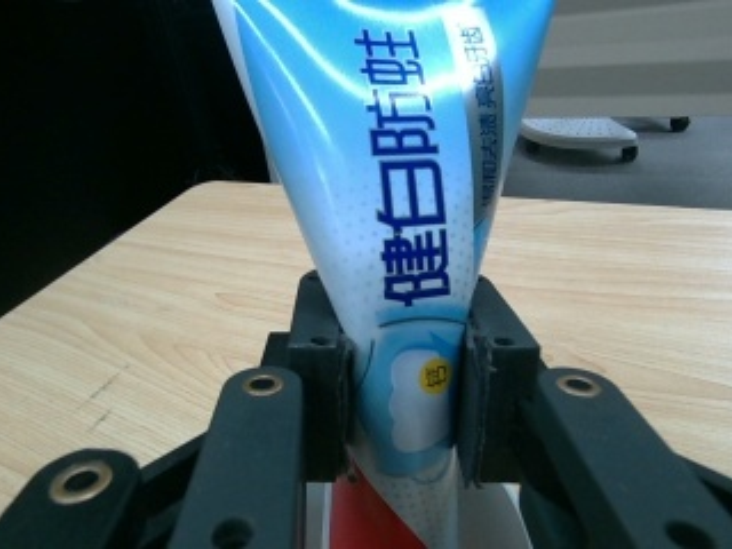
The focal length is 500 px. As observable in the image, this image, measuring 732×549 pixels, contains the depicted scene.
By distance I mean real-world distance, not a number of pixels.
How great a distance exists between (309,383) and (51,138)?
57.64 inches

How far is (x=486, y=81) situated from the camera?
0.258 ft

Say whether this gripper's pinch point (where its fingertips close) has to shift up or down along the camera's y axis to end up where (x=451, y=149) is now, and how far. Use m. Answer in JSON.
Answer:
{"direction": "up", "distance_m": 0.026}

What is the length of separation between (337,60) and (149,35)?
1464 mm

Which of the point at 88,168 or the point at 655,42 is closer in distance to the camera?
the point at 655,42

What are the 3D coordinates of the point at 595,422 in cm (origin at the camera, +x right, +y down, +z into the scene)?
(2.9, 1.9, 6.4)

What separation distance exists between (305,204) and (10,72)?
4.595ft

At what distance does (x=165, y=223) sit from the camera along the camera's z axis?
47.7cm

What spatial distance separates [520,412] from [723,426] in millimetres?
207

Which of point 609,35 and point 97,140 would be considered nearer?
point 609,35

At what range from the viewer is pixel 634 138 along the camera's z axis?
1774mm

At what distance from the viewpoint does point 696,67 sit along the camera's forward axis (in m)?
1.193

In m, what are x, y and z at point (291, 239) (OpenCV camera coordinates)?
(-0.063, -0.030, 0.417)

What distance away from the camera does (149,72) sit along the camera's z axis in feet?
4.523

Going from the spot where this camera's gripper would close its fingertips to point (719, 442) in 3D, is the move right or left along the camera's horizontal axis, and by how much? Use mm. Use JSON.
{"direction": "right", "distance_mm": 148}

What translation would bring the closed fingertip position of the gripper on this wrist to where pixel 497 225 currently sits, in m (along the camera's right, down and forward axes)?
(0.098, -0.045, 0.279)

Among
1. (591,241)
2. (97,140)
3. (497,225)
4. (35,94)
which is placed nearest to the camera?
(591,241)

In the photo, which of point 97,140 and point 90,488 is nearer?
point 90,488

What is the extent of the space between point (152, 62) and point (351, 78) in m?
1.506

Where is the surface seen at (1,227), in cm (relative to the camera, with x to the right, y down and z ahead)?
(-90.2, -11.6, 118.7)

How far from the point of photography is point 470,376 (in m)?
0.080

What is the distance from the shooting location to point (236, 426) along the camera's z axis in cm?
6.2

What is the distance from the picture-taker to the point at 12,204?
3.931ft

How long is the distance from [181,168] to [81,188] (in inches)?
11.86

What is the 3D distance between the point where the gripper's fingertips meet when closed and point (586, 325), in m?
0.215

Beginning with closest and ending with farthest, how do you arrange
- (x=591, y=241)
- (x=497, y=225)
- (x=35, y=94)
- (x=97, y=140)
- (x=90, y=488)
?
(x=90, y=488), (x=591, y=241), (x=497, y=225), (x=35, y=94), (x=97, y=140)

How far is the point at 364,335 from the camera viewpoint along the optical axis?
80 mm
